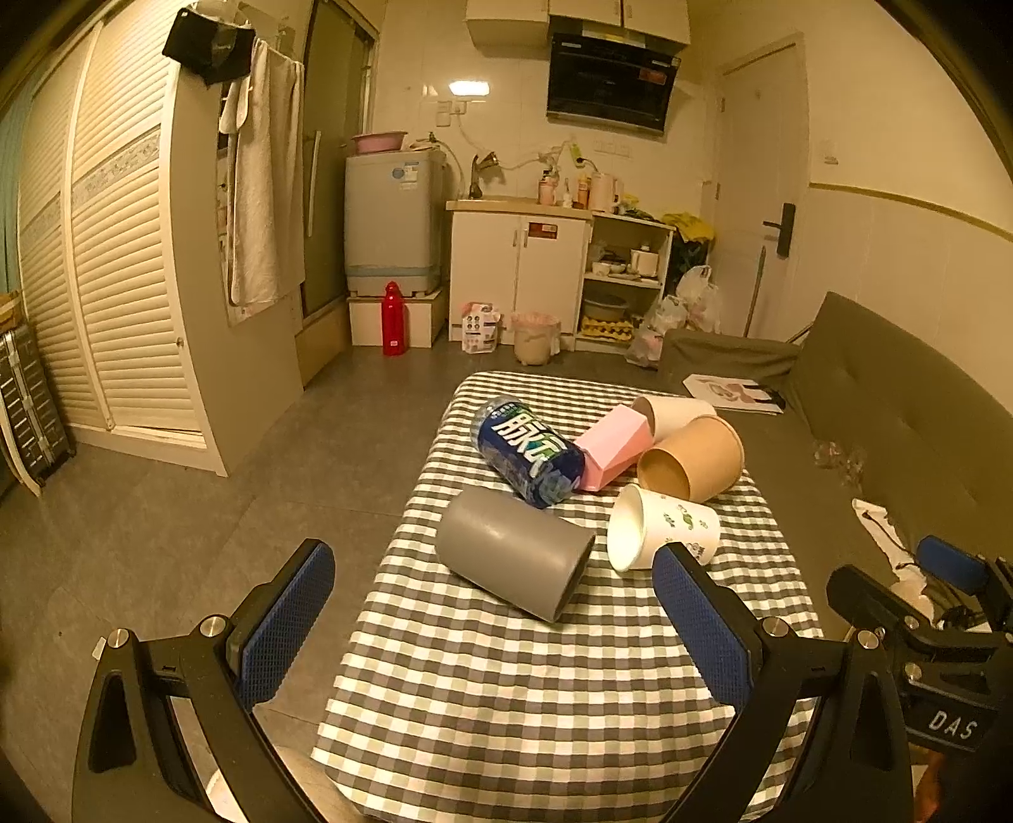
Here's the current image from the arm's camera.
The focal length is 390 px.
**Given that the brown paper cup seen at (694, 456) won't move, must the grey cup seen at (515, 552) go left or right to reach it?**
Right

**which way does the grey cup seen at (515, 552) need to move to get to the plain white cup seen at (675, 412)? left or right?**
Right

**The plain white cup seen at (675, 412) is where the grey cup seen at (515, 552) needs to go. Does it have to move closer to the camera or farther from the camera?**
Farther

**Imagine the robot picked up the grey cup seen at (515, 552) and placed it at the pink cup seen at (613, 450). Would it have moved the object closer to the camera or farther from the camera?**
Farther

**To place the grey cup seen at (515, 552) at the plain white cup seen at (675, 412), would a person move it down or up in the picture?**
Up

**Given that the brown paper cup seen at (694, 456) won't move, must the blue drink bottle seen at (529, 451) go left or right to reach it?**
Right

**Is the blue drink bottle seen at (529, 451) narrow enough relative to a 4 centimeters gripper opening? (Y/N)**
N

